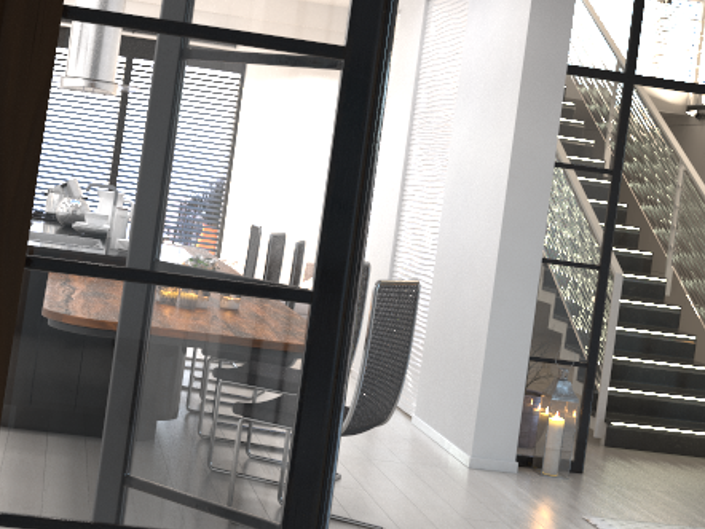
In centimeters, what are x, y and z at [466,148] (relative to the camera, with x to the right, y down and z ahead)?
(65, -67, 818)

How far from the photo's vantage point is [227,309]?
115 inches

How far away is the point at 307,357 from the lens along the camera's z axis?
295 cm

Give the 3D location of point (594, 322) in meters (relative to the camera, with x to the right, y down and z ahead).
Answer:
(1.28, 0.30, 7.71)

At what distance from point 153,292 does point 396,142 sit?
713 centimetres

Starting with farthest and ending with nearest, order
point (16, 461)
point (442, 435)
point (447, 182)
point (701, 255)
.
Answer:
point (701, 255)
point (447, 182)
point (442, 435)
point (16, 461)

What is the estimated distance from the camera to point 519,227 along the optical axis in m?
7.40

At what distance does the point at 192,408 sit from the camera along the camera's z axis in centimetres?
292

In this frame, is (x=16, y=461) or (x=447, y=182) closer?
(x=16, y=461)

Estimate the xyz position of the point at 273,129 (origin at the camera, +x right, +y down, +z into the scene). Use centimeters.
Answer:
(-16, -28, 291)

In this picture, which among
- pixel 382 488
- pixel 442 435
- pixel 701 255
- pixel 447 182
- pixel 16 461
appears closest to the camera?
pixel 16 461

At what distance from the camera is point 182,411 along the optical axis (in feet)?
9.58

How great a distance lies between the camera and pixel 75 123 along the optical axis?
2831 mm

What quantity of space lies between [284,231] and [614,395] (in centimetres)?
649

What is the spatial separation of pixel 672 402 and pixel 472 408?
2193 millimetres

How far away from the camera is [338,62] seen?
2929 mm

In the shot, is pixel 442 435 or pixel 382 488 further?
pixel 442 435

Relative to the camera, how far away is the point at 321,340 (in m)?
2.95

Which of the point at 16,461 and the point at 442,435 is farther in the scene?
the point at 442,435

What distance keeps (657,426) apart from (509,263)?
6.70 feet

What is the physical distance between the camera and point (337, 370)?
296cm

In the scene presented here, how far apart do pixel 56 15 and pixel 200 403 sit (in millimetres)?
905

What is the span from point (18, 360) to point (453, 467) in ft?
15.6
